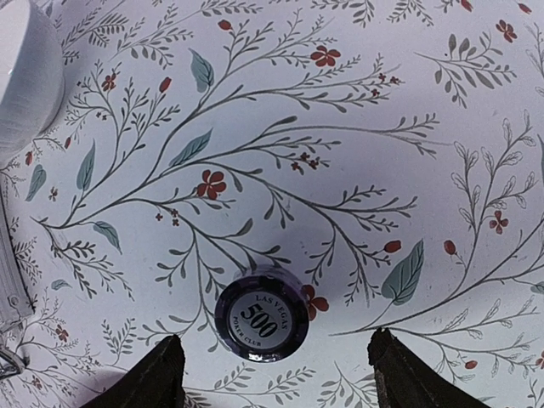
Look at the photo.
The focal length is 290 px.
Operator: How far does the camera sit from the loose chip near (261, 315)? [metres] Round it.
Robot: That's 0.11 meters.
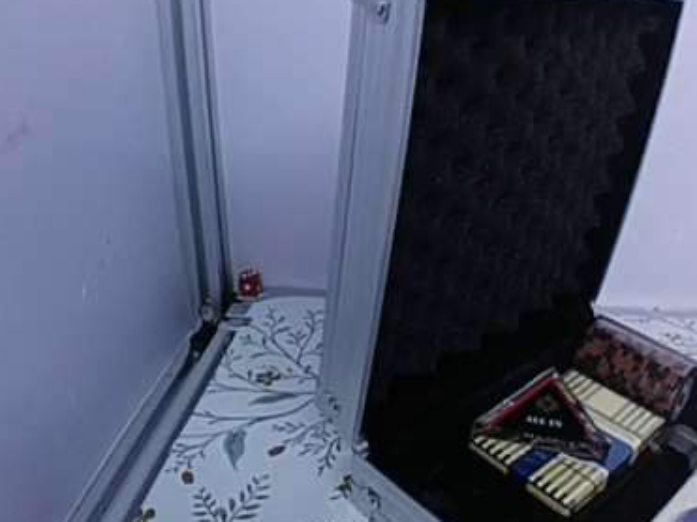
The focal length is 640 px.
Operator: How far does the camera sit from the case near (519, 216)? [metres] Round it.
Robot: That's 0.29 meters.
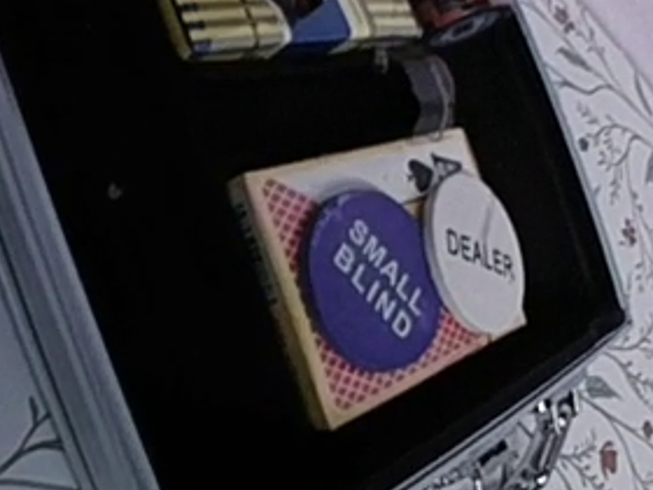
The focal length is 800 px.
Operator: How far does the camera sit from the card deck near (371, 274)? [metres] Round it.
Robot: That's 0.20 meters.
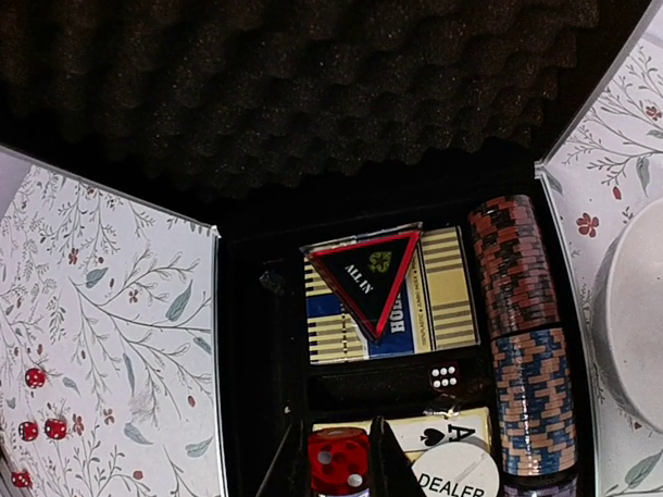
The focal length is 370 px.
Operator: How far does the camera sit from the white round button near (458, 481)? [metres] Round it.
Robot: That's 0.15 meters.
